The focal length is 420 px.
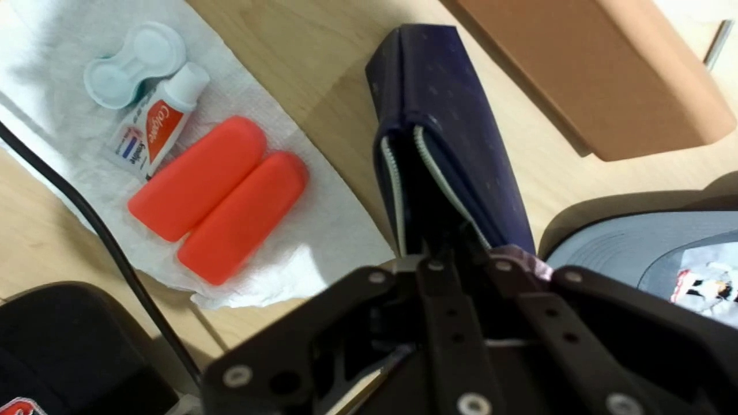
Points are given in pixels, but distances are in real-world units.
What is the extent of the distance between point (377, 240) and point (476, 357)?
0.741ft

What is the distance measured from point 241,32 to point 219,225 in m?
0.126

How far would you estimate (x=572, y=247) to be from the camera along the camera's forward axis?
0.292 m

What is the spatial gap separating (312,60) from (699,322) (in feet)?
0.745

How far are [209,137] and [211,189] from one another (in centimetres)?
3.5

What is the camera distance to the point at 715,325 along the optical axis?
0.101m

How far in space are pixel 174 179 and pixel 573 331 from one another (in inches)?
10.14

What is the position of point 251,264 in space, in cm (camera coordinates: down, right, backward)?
(4.3, -9.2, -32.1)

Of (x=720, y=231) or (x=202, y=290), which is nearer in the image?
(x=720, y=231)

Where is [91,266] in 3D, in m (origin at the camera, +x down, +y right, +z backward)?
(0.047, -0.226, -0.342)

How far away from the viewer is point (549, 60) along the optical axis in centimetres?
22.3

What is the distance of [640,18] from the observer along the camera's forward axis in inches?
7.22

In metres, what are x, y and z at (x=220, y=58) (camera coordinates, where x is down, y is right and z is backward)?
(-0.091, -0.092, -0.257)

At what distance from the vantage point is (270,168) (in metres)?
0.272

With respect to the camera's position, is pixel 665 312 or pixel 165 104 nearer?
pixel 665 312

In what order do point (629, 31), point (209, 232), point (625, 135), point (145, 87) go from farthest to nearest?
1. point (209, 232)
2. point (145, 87)
3. point (625, 135)
4. point (629, 31)

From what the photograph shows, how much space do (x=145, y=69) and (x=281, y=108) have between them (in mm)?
81

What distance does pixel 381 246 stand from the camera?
0.309 metres

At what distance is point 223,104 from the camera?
27.0 centimetres

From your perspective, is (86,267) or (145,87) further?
(86,267)

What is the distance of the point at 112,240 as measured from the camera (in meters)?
0.250

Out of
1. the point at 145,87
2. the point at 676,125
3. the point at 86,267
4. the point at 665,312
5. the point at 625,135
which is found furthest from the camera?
the point at 86,267

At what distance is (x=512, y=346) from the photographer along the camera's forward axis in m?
0.098
